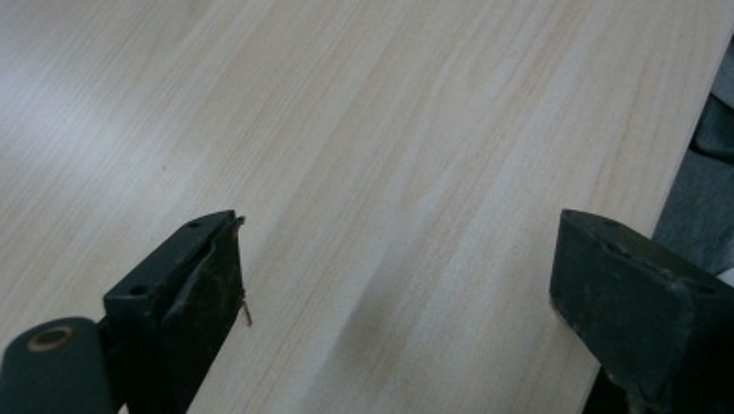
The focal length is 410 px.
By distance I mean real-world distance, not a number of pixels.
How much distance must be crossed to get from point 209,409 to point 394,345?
0.220 feet

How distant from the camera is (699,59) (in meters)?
0.122

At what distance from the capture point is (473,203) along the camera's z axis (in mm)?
130

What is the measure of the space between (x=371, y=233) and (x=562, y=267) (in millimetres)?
65

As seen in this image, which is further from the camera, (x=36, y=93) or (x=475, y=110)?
(x=36, y=93)

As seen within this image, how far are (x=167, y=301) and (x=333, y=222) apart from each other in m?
0.082

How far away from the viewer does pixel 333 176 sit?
6.05 inches

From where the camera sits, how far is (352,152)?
15.5cm

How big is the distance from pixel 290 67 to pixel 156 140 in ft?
0.255

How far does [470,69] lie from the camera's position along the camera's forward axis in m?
0.151

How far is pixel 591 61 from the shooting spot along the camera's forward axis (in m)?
0.134

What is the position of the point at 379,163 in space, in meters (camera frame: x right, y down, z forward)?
(0.004, -0.016, 0.149)

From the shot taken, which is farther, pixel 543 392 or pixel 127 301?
pixel 543 392

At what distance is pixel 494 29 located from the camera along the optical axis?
154mm

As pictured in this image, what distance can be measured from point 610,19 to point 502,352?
11.6 centimetres

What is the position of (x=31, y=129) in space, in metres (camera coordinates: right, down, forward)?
(-0.210, -0.049, 0.252)

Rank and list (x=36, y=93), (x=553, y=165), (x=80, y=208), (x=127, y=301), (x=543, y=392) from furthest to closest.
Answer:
(x=36, y=93), (x=80, y=208), (x=553, y=165), (x=543, y=392), (x=127, y=301)

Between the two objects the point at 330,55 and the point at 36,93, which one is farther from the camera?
the point at 36,93

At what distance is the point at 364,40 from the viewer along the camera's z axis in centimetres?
17.6

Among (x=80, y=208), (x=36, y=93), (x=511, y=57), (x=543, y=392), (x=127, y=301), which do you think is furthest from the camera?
(x=36, y=93)

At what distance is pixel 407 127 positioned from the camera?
150 mm

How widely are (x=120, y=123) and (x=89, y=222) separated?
5.7 cm

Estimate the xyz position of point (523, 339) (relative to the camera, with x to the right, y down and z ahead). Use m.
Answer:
(0.042, 0.035, 0.110)
